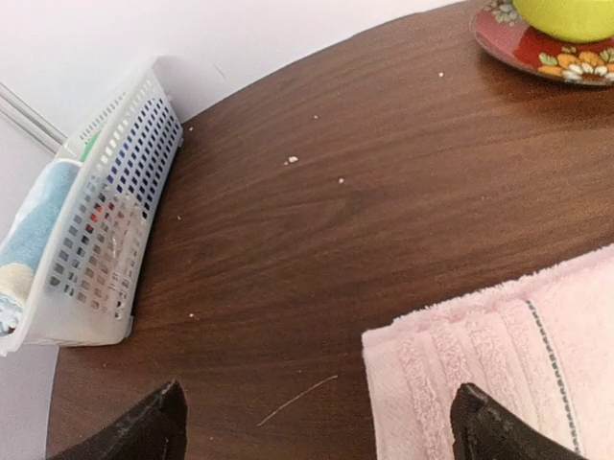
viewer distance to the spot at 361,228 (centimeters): 18.9
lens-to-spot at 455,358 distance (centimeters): 11.6
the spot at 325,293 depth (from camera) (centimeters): 18.0
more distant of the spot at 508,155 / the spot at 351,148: spot at 351,148
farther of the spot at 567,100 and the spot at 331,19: spot at 331,19
